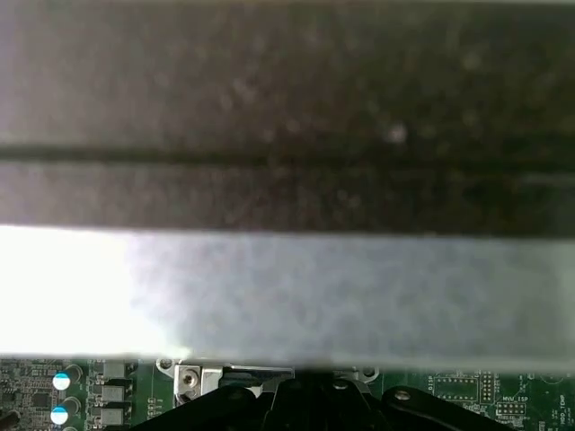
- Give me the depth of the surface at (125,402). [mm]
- 162 mm
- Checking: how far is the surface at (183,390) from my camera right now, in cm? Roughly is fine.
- 16 cm
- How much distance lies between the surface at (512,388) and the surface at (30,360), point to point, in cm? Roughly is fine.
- 22 cm
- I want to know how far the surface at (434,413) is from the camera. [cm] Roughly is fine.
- 9 cm
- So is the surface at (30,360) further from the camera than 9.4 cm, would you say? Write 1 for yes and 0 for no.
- 1
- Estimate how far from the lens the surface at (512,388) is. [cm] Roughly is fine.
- 16 cm
